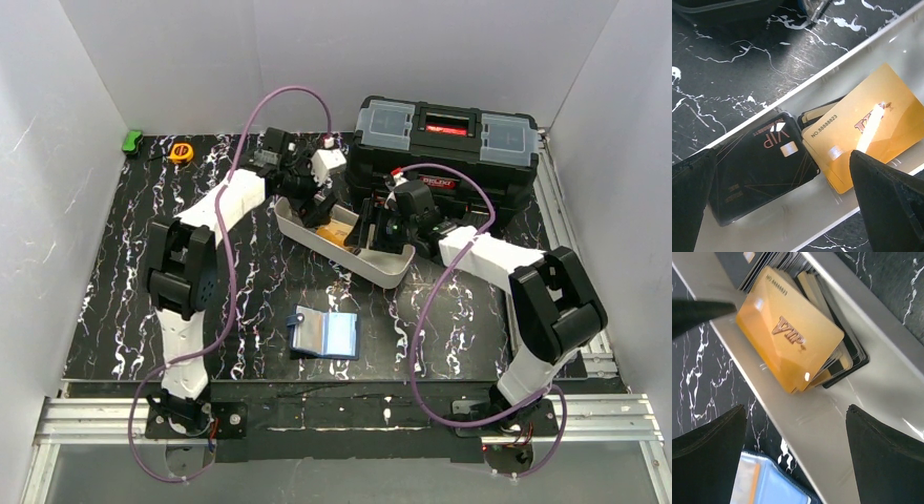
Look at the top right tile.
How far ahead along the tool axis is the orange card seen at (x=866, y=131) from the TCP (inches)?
Still 1.1 inches.
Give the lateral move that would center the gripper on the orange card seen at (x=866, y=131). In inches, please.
Approximately 2.6 inches right.
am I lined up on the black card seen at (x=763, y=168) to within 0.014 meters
no
